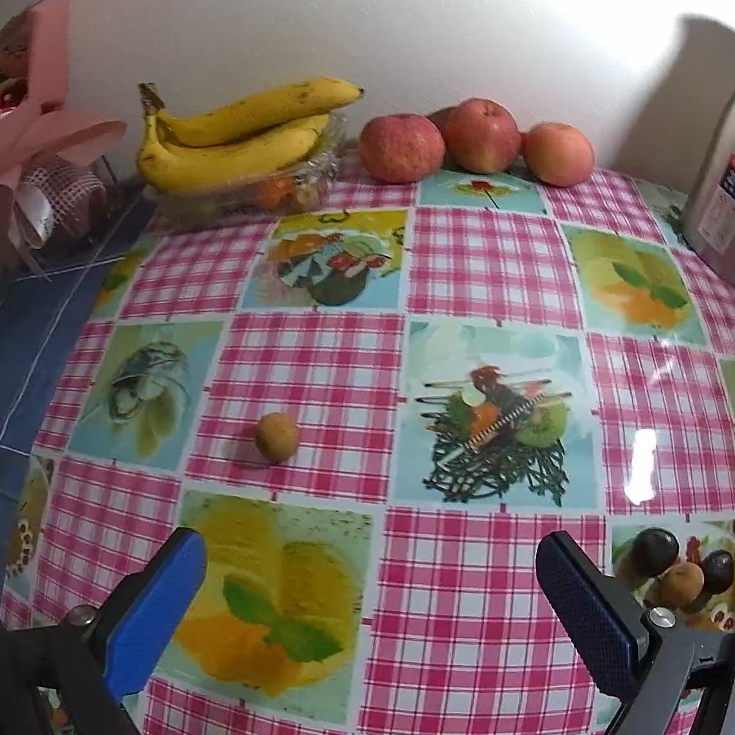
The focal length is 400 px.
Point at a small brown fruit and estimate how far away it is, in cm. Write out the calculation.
Position in the image: (277, 436)
Endpoints: (277, 411), (277, 464)
Size in the image = 464 − 411 = 53 px
Physical size ≈ 2.8 cm
Distance = focal length × physical size ÷ size in the image = 400 × 2.8 ÷ 53 = 21.1 cm
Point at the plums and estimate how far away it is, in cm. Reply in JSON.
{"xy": [656, 549], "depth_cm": 15.8}
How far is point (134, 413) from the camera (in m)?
0.25
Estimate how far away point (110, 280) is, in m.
0.32
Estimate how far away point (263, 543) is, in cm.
20.1
